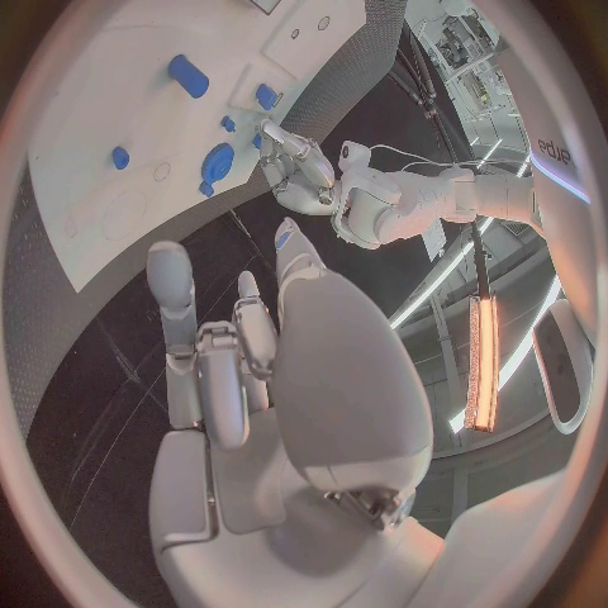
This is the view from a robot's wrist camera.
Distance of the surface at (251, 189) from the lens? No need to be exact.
about 47 centimetres

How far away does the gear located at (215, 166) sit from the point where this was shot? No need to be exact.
about 22 centimetres

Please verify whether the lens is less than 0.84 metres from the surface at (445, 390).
no

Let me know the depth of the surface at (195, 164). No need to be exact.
about 19 centimetres

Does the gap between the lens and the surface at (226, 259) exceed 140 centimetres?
no

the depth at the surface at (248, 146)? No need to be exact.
about 27 centimetres

